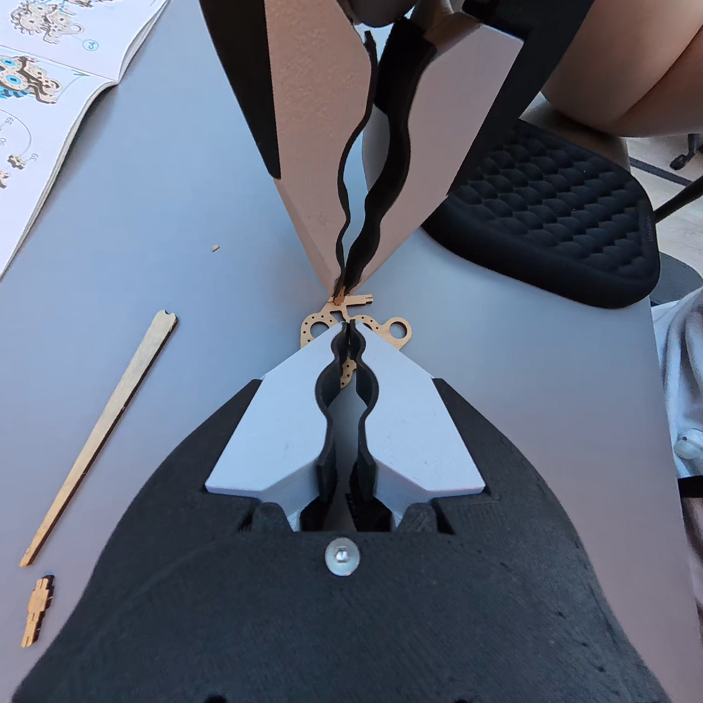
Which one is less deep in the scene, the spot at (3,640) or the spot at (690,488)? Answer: spot at (3,640)
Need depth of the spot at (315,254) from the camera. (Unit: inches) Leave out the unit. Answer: 4.7
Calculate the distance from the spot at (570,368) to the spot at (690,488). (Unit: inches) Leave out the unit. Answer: 4.1
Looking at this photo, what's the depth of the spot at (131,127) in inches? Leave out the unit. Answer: 6.6
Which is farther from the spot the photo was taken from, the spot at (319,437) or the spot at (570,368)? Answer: spot at (570,368)
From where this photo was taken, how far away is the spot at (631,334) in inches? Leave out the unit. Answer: 7.9
